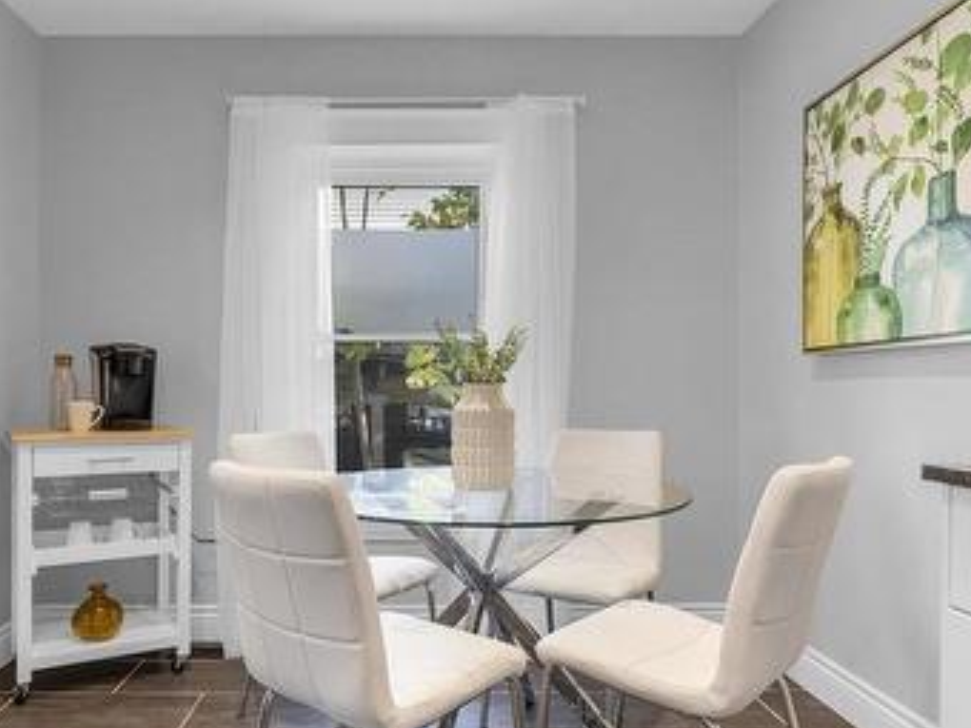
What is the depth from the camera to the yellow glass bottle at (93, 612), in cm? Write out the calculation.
Opposite edges: (97, 581), (97, 642)
Physical size parallel to the image plane: about 22.5 cm
Size in the image = 642 - 581 = 61 px
Focal length: about 890 px
Distance = focal length * physical size / size in the image = 890 * 22.5 / 61 = 328.3 cm
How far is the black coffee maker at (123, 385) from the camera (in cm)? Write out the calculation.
Opposite edges: (123, 342), (123, 429)
Physical size parallel to the image plane: about 33.5 cm
Size in the image = 429 - 342 = 87 px
Distance = focal length * physical size / size in the image = 890 * 33.5 / 87 = 342.7 cm
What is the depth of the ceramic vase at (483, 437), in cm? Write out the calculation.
Opposite edges: (483, 383), (483, 491)
Physical size parallel to the image plane: about 31.0 cm
Size in the image = 491 - 383 = 108 px
Distance = focal length * physical size / size in the image = 890 * 31.0 / 108 = 255.5 cm
